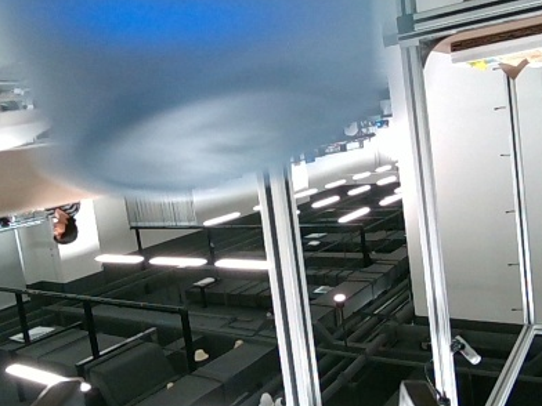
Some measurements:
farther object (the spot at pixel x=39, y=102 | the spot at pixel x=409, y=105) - The spot at pixel x=409, y=105
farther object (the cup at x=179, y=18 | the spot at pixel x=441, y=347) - The spot at pixel x=441, y=347
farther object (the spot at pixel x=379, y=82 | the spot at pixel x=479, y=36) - The spot at pixel x=479, y=36
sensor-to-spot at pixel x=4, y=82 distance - 14.8 cm
